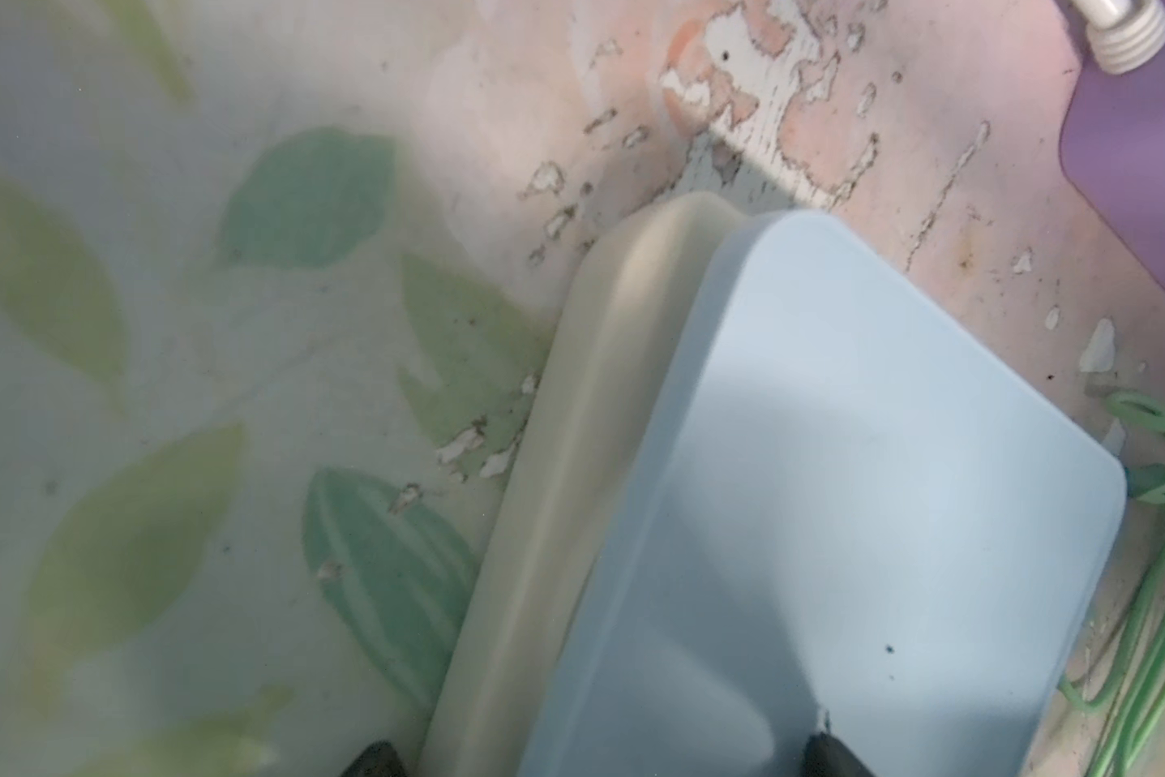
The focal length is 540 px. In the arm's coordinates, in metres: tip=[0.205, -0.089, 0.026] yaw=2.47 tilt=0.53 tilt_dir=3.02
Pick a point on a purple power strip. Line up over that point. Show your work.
Purple power strip: at (1161, 154)
Where the gripper would land: (601, 746)
Offset right in the image ≈ 0.153 m
Offset up in the image ≈ 0.105 m
Image right, in the arm's axes = (cos(yaw), sin(yaw)) = (cos(2.47), sin(2.47)) = (-0.783, 0.622)
Image up, in the arm's axes = (-sin(yaw), cos(yaw)) = (-0.622, -0.783)
Move = offset right * image right + offset up * image up = 0.153 * (-0.783, 0.622) + 0.105 * (-0.622, -0.783) = (-0.185, 0.013) m
Goal = tip + move = (0.205, -0.089) + (-0.185, 0.013) = (0.020, -0.076) m
Distance to move = sqrt((-0.185)^2 + 0.013^2) = 0.185 m
Lined up already (within 0.02 m)? 0.185 >= 0.02, so no
